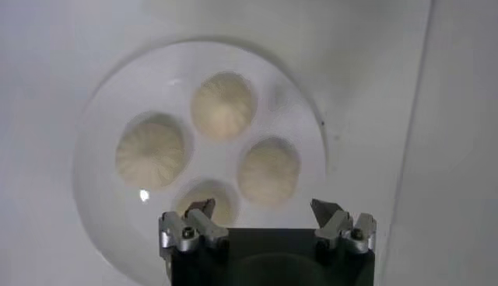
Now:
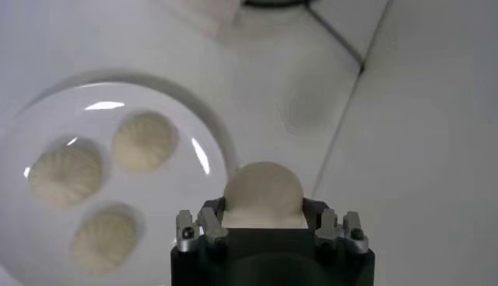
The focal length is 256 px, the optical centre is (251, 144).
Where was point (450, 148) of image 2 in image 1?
out of view
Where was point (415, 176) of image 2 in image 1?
out of view
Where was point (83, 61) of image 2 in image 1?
[137, 25]
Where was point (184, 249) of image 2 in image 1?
on the gripper
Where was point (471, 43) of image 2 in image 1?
out of view
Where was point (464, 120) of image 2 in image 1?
out of view
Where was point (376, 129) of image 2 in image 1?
out of view
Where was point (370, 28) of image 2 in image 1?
out of view
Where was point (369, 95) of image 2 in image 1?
out of view
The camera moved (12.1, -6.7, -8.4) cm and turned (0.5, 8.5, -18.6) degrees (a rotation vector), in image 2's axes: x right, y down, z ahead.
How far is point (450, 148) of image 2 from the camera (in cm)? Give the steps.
Match in image 1: out of view, so can't triangulate
Estimated depth ≈ 63.5 cm
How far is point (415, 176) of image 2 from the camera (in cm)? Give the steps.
Match in image 1: out of view, so can't triangulate
Estimated depth ≈ 60.7 cm
